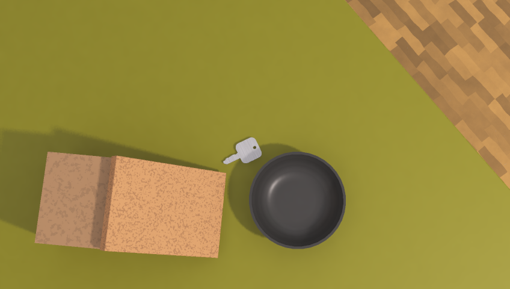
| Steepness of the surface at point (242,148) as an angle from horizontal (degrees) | 0 |
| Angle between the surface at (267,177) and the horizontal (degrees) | 47 |
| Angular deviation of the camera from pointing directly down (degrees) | 8 |
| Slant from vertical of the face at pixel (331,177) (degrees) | 33 |
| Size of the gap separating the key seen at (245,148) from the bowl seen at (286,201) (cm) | 2.4 |
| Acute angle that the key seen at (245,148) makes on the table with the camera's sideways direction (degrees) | 26 |
